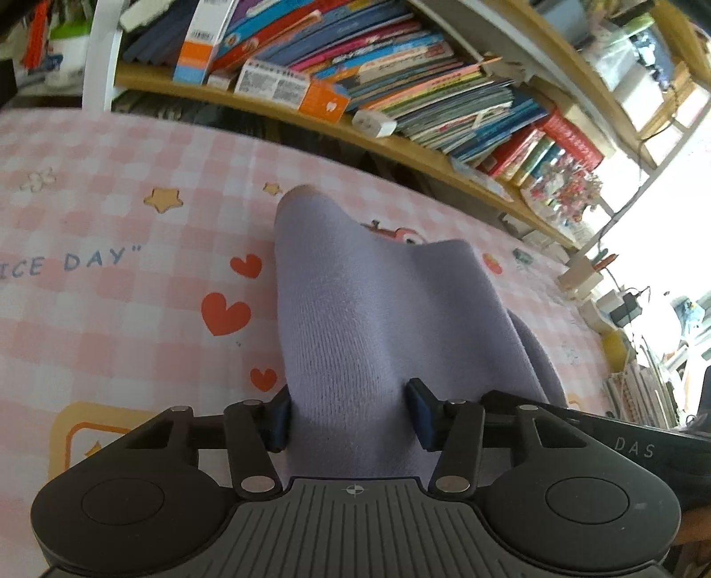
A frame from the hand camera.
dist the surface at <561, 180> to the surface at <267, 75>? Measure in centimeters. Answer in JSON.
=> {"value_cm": 53.9}
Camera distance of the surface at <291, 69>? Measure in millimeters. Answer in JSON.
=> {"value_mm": 358}
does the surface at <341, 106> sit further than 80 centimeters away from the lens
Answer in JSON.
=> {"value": false}
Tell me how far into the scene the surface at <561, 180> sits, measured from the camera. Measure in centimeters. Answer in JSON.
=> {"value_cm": 51.4}
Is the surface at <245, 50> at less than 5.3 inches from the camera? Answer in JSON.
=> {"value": false}
